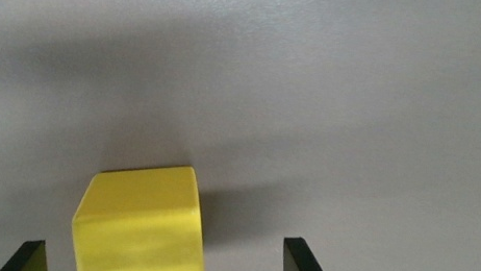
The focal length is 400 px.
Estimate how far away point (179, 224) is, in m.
0.156
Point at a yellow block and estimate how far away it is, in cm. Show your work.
Position in the image: (137, 218)
Edge pixels: (75, 253), (201, 244)
Size in the image = √((201 − 75)² + (253 − 244)²) = 126 px
Physical size ≈ 4.9 cm
Depth = focal length × physical size / size in the image = 400 × 4.9 / 126 = 15.6 cm
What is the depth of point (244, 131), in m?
0.196
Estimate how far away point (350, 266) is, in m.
0.213
